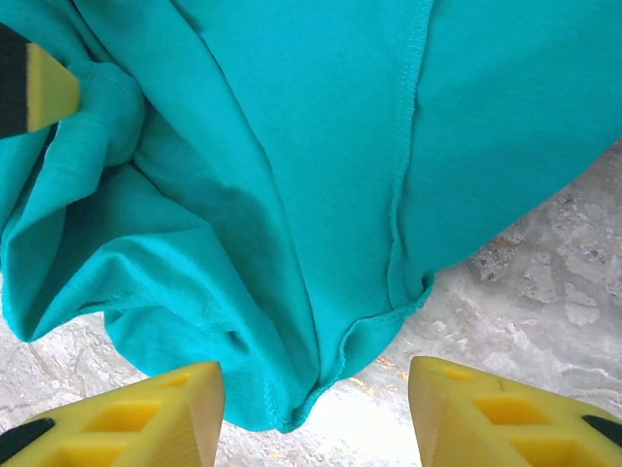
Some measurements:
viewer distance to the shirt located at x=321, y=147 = 17cm
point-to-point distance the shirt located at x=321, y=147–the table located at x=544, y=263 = 10cm
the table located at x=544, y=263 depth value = 15cm
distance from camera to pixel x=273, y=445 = 19cm
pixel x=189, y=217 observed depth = 18cm
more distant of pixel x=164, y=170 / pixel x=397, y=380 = pixel x=164, y=170
